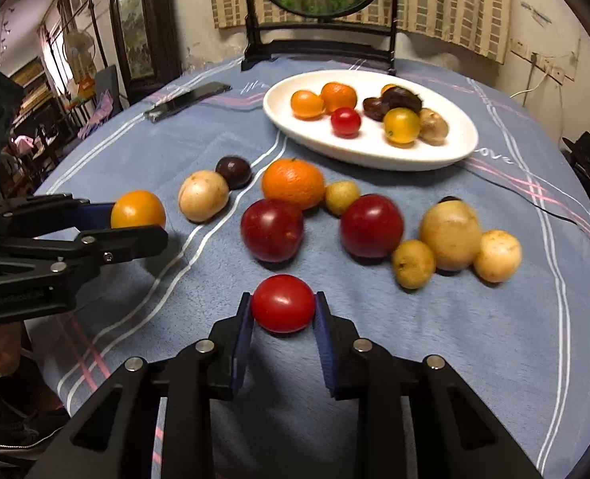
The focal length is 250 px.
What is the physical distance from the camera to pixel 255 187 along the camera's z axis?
19.9cm

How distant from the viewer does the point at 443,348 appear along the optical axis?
11.2 centimetres

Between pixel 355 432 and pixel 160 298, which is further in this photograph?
pixel 160 298

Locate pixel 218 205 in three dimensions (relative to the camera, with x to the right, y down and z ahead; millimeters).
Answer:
(-56, -25, 174)

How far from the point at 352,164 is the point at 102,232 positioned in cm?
19.8

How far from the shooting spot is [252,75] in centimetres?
41.9

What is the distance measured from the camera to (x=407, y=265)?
127 mm

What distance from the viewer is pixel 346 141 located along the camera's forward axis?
23.0 cm

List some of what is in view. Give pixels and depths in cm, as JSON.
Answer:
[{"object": "small red tomato", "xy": [283, 303], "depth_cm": 10.5}]

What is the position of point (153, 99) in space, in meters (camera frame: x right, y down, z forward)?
(-0.282, -0.284, 0.375)

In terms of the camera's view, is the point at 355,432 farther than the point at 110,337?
No

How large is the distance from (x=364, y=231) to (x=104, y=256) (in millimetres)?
137

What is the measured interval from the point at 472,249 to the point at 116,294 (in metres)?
0.240

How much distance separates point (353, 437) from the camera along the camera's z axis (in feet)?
0.283

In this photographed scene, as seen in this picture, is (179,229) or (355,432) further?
(179,229)

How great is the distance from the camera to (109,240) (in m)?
0.097

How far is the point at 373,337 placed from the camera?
120mm

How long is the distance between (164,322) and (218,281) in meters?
0.045
